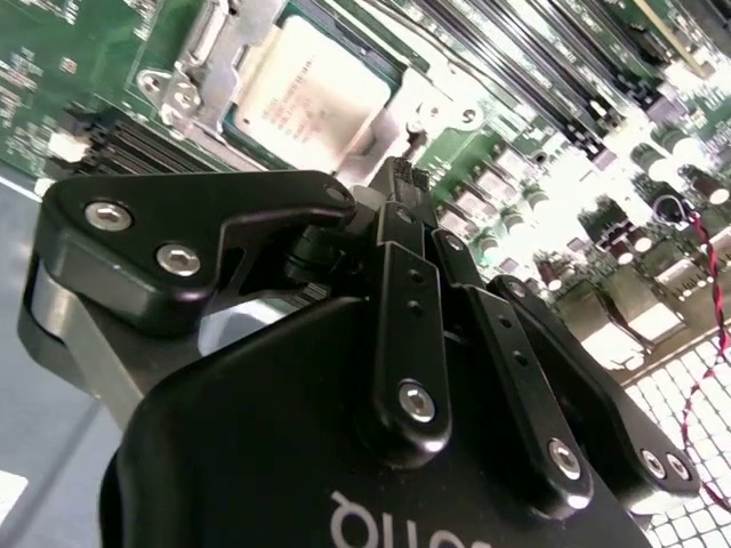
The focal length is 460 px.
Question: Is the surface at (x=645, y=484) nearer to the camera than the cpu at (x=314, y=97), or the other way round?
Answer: The surface at (x=645, y=484)

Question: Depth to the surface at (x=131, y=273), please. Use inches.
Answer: 2.7 inches

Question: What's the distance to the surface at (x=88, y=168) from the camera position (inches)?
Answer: 6.5 inches

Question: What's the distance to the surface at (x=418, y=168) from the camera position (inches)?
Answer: 6.8 inches

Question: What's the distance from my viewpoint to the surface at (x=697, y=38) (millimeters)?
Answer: 142 millimeters

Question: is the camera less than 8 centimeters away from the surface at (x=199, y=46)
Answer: No

